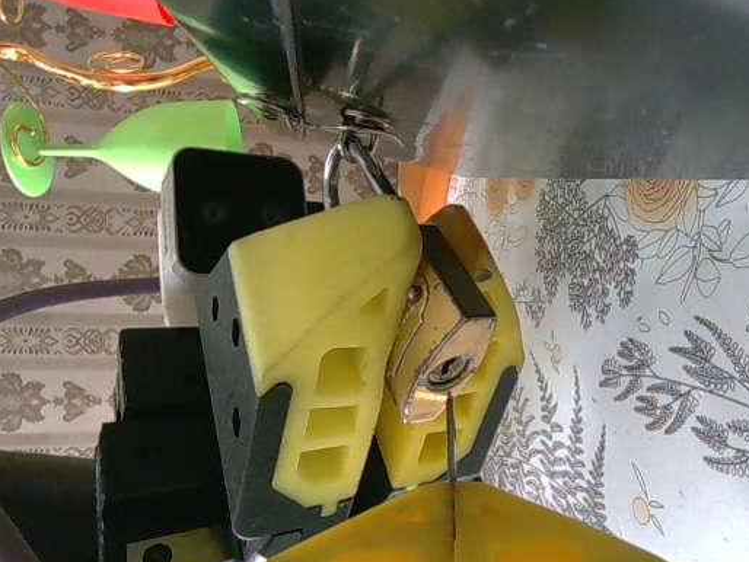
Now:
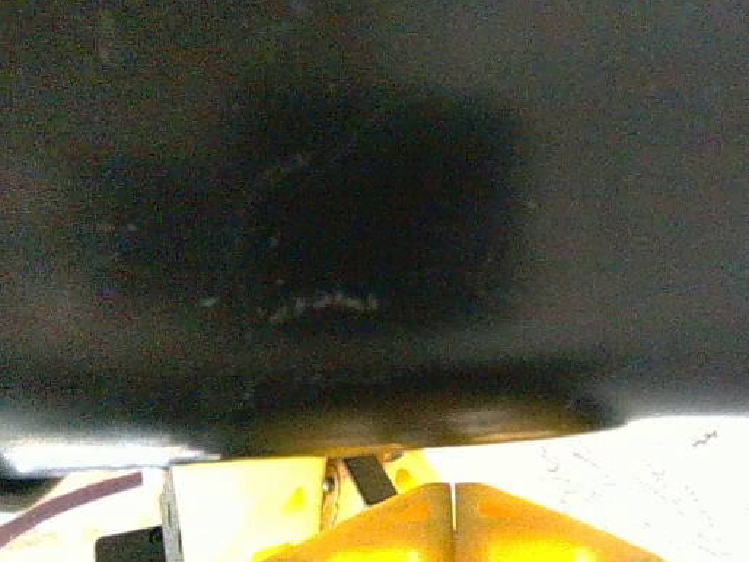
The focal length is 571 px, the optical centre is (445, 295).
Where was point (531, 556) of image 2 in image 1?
moved
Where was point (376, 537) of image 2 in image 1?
moved
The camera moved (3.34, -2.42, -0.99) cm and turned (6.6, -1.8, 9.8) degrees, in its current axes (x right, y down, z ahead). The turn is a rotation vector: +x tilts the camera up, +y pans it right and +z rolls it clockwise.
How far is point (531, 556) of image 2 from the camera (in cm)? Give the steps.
Same point in image 1: it moved, so can't triangulate
Depth ≈ 7.2 cm
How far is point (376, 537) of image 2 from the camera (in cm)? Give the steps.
Same point in image 1: it moved, so can't triangulate
Depth ≈ 7.3 cm
